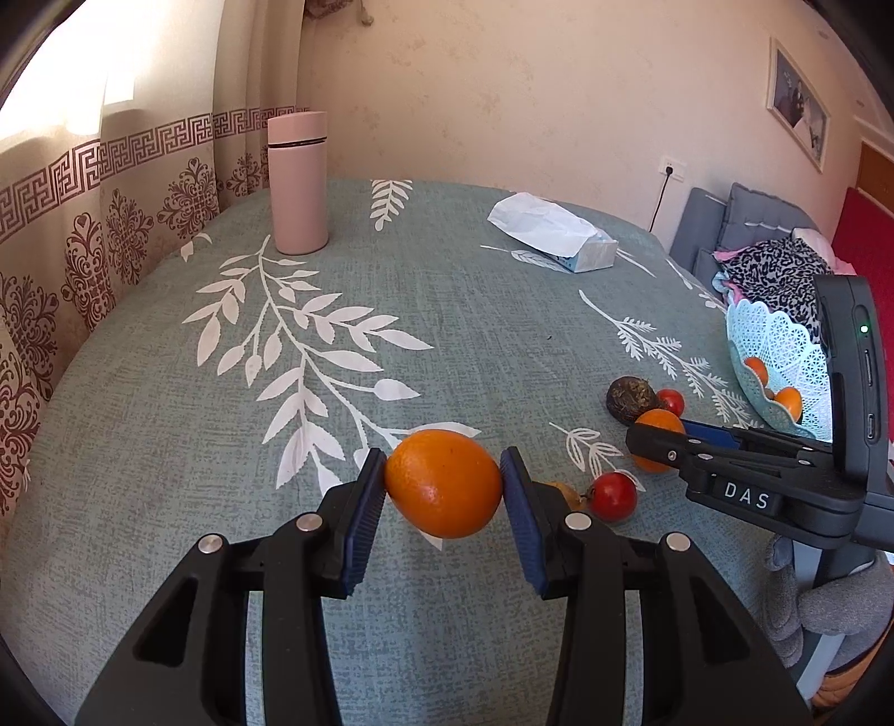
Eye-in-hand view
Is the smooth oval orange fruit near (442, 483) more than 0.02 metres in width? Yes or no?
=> yes
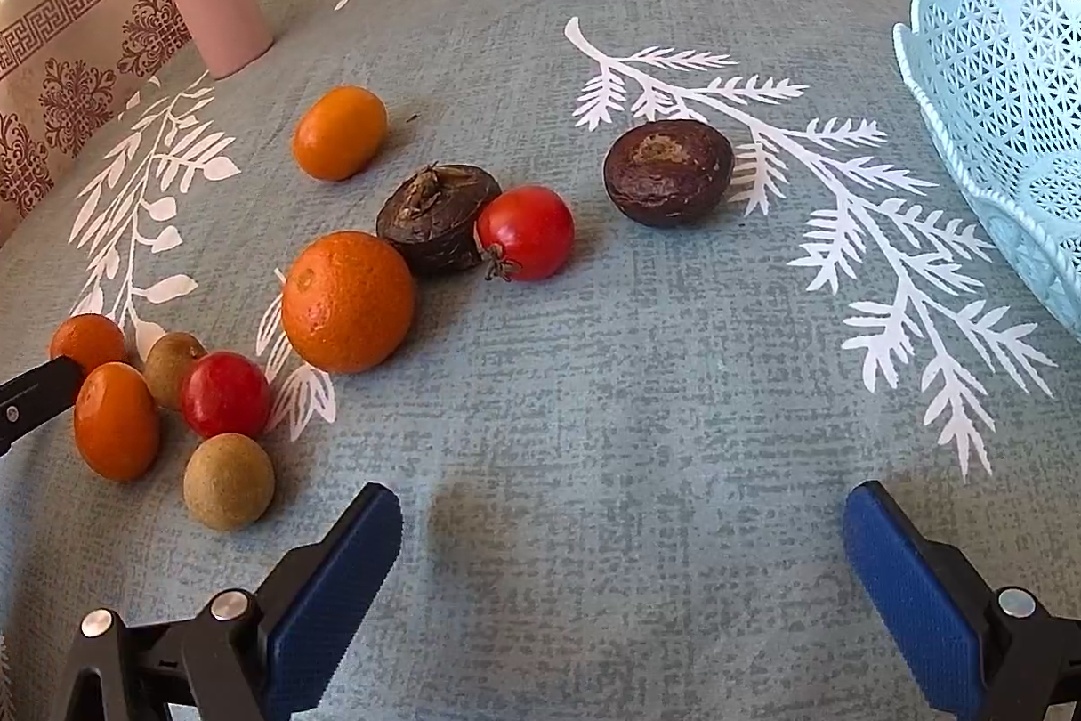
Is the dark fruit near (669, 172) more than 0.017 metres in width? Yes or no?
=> yes
